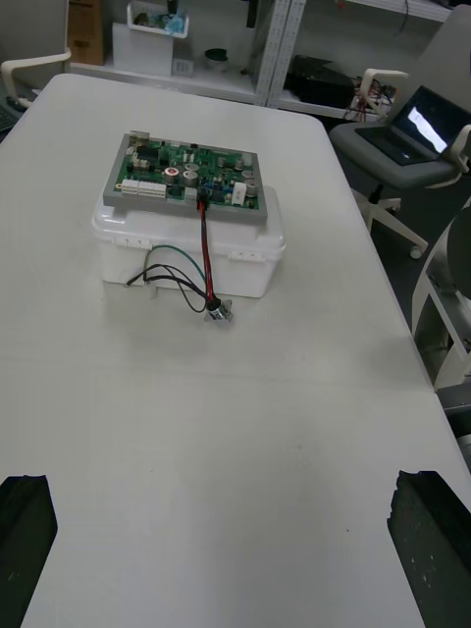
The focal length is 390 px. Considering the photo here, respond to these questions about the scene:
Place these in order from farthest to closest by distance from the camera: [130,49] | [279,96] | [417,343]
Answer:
1. [279,96]
2. [130,49]
3. [417,343]

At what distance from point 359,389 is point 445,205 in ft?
7.429

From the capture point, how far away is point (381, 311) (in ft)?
2.034

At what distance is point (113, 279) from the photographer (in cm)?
53.3

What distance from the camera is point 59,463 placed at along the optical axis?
0.383 meters

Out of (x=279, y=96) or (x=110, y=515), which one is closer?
(x=110, y=515)

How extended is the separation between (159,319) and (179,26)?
2405 mm

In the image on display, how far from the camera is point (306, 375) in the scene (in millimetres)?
509

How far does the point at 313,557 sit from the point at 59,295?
1.431ft

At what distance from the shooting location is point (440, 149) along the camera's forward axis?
5.512 ft

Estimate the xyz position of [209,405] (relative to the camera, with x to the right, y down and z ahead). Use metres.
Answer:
(-0.027, 0.110, 0.455)

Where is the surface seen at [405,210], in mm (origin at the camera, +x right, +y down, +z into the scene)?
(991, -584, 2187)

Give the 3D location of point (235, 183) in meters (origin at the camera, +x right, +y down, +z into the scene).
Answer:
(0.003, -0.156, 0.467)

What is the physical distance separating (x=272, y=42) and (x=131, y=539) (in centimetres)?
276.6

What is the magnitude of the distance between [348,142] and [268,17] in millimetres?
1321

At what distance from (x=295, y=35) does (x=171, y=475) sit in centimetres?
271.4

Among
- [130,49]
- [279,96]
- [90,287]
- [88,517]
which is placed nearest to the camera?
[88,517]

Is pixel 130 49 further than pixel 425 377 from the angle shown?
Yes

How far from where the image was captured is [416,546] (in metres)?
0.091

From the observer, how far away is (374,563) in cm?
37.4

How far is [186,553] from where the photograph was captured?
1.154 feet

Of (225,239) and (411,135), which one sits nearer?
(225,239)

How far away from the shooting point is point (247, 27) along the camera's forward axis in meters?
2.479
